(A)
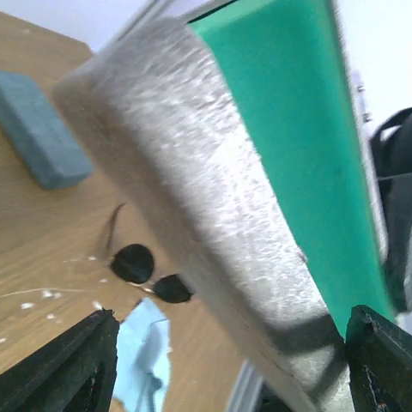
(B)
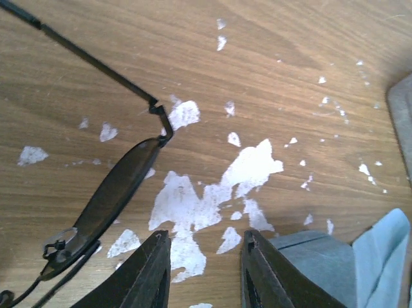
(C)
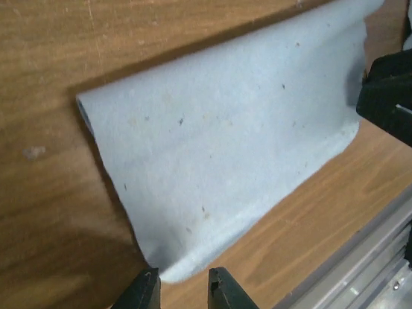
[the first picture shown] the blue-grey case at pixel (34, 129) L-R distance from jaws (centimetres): 23.7 left
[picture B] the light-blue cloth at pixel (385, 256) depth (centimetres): 22.2
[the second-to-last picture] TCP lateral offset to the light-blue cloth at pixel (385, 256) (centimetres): 16.0 right
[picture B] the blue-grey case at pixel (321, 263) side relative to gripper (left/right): right
